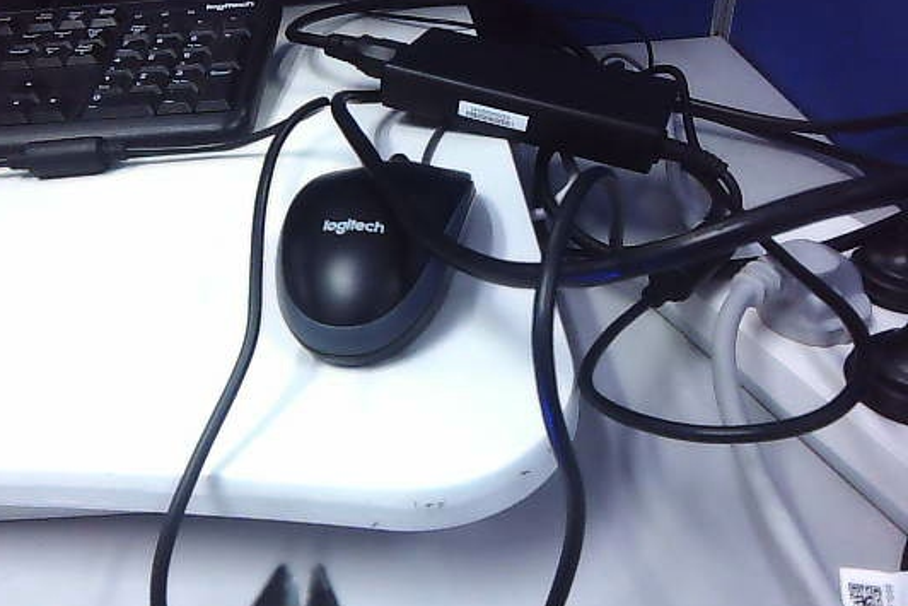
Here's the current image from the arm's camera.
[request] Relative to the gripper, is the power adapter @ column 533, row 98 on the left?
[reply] No.
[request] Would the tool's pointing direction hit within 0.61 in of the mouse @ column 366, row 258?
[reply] No.
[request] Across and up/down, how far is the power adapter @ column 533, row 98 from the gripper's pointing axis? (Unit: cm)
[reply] right by 7.6 / down by 3.4
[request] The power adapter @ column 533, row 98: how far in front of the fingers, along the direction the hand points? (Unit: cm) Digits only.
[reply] 27.9
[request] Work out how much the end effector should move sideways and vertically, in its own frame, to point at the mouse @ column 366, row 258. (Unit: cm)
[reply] right by 0.4 / down by 3.7
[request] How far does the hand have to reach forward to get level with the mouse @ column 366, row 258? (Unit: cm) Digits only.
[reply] 14.0
